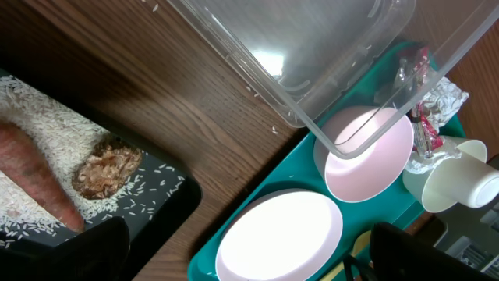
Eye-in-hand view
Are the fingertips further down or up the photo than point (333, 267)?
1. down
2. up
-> 2. up
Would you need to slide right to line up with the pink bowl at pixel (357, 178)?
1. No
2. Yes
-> 2. Yes
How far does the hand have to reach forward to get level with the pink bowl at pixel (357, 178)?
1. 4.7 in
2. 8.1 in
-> 2. 8.1 in
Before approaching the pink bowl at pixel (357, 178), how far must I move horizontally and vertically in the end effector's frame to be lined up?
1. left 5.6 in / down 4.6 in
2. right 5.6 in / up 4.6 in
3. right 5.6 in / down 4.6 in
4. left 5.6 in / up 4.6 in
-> 3. right 5.6 in / down 4.6 in
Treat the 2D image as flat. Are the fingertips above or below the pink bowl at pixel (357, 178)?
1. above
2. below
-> 2. below
